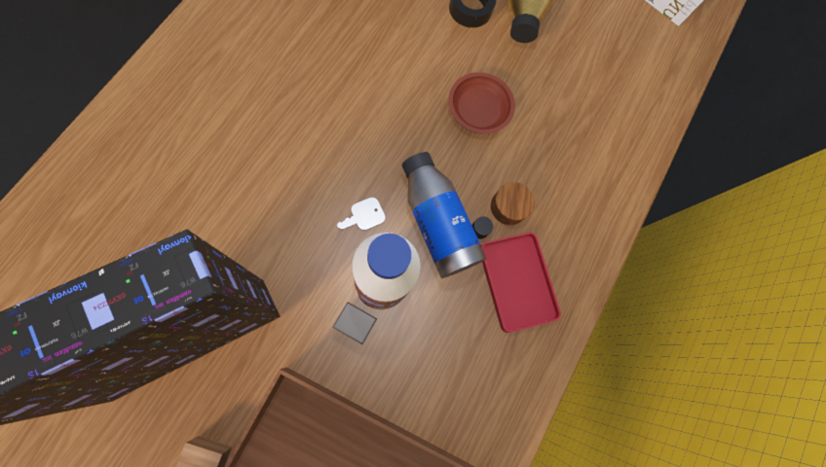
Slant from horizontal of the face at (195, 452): 1 degree
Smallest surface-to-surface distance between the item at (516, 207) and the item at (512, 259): 1.2 cm
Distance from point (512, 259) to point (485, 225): 4.6 cm
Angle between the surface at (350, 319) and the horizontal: 0 degrees
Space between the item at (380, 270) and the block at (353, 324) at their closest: 0.7 cm
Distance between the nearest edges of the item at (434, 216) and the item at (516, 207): 3.4 cm
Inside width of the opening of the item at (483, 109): 6.3 cm
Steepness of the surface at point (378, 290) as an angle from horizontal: 65 degrees
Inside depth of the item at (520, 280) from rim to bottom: 0.8 cm
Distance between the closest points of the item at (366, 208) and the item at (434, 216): 2.8 cm
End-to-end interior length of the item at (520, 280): 8.6 cm
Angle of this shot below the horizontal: 75 degrees
